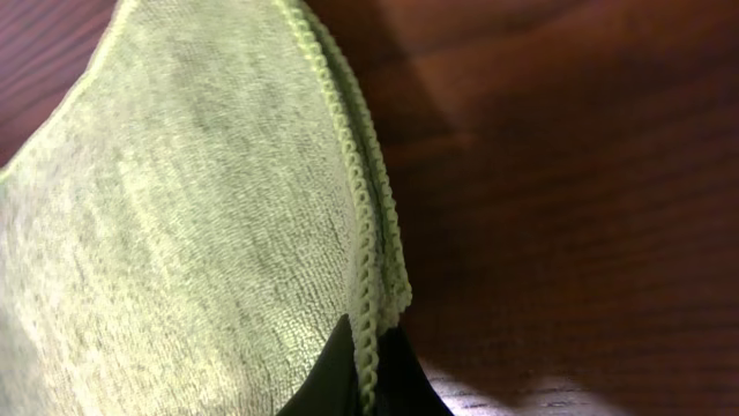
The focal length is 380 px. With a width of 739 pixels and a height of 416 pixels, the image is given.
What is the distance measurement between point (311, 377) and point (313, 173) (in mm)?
52

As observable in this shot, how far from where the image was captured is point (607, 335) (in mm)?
79

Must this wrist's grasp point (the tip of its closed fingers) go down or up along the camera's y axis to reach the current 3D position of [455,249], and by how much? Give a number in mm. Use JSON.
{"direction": "up", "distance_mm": 24}

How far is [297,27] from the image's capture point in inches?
3.83

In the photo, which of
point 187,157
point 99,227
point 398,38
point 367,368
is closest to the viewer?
point 367,368

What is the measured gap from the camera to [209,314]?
117 mm

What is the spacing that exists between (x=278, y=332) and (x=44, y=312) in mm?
123

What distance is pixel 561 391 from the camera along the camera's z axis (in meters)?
0.084

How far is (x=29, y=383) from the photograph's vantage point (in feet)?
0.551

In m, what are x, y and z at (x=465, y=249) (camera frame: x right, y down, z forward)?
(0.024, 0.010, 0.090)

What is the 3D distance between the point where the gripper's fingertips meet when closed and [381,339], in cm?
1.9

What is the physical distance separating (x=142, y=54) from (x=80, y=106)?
0.041m

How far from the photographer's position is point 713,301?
0.234 ft

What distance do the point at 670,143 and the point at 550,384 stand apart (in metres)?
0.057

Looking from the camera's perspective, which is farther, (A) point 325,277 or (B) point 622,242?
(A) point 325,277

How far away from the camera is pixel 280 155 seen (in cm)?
10.3

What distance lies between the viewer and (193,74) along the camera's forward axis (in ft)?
0.373

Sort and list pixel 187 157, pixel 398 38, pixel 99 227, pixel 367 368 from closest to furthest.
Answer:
pixel 367 368 < pixel 398 38 < pixel 187 157 < pixel 99 227

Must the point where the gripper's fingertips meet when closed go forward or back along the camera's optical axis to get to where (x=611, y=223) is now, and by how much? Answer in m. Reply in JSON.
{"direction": "back", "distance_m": 0.018}

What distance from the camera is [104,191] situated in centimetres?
13.2

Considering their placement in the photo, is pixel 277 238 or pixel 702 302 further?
pixel 277 238

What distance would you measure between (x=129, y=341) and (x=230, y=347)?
49mm

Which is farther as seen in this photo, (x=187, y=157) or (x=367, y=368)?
(x=187, y=157)

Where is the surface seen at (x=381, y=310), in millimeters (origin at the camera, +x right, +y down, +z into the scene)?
(3, 23, 84)

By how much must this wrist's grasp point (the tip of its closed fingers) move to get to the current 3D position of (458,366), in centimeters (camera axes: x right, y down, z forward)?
(2.3, 0.5, -0.2)

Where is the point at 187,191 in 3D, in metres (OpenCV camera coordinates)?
(-0.056, -0.005, 0.116)

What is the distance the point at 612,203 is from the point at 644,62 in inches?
1.11
